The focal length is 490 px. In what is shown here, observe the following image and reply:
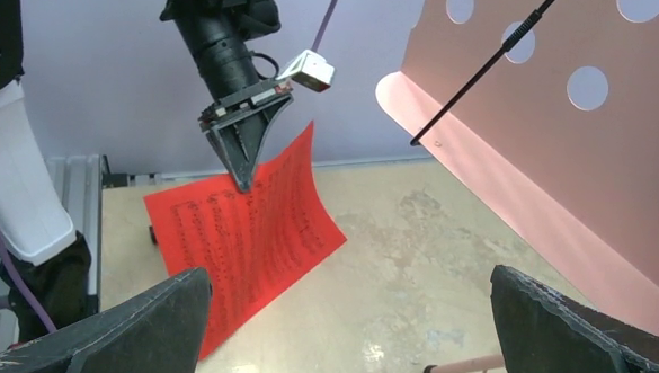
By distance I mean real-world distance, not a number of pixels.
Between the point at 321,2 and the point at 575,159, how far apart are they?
561mm

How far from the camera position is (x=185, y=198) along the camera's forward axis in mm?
535

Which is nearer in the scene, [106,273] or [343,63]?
[106,273]

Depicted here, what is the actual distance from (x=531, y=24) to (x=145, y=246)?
2.021 feet

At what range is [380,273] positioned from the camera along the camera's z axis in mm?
726

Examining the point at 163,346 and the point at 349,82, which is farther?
the point at 349,82

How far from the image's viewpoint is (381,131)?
3.043 feet

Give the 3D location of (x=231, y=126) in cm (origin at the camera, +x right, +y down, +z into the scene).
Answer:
(-10.6, -6.4, 54.4)

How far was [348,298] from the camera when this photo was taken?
2.253 feet

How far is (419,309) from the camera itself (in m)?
0.688

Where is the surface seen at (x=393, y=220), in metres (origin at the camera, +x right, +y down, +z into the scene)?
(0.107, 0.057, 0.808)

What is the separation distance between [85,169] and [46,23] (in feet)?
0.751

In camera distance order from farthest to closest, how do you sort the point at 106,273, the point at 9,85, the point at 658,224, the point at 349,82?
1. the point at 349,82
2. the point at 106,273
3. the point at 9,85
4. the point at 658,224

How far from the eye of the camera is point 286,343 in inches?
24.57

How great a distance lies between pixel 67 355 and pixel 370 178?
0.803 meters

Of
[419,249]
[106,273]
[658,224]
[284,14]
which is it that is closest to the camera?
[658,224]

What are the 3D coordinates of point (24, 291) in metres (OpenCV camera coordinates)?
(-0.307, 0.106, 0.498)

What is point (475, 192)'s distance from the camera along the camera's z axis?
0.823ft

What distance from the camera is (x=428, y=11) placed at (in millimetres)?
288

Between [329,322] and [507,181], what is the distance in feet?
1.471

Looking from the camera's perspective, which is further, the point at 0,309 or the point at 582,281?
the point at 0,309

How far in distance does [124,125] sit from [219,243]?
324 mm

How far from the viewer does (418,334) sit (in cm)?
65.9
